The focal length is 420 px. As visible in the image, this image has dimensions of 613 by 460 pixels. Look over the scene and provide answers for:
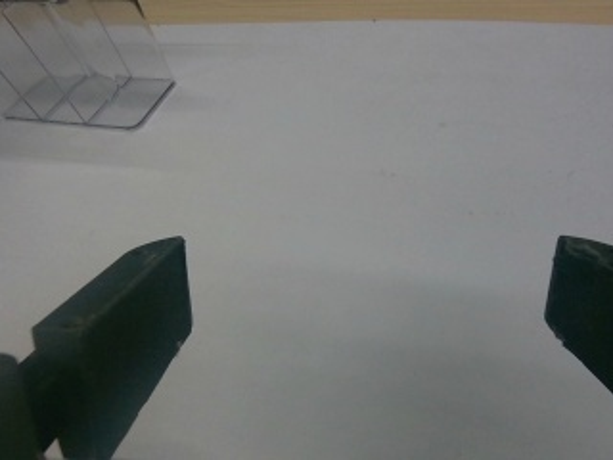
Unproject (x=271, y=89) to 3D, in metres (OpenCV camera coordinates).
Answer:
(-0.024, -0.099, 0.293)

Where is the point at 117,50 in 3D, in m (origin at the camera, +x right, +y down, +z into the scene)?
(-0.123, -0.117, 0.277)

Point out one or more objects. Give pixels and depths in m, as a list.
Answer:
- organiser (58, 66): 0.266 m

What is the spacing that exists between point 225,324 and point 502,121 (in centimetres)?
19.0

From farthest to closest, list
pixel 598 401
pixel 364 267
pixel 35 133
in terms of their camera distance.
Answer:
pixel 35 133 > pixel 364 267 > pixel 598 401

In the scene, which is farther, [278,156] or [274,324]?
[278,156]

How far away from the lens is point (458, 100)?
254 mm

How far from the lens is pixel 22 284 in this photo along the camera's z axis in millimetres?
220

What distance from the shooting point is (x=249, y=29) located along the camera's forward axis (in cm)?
35.1

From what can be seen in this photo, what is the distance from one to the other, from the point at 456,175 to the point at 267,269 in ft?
0.364

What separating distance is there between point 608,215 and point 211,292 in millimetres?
190

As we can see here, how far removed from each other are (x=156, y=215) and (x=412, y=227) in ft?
0.459

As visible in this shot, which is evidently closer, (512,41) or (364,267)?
(364,267)

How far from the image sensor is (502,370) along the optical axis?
6.07 inches

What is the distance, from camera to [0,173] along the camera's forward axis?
0.930 ft

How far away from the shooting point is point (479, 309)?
17.1cm

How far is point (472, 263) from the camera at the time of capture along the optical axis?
0.184m

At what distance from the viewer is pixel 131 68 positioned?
0.292m
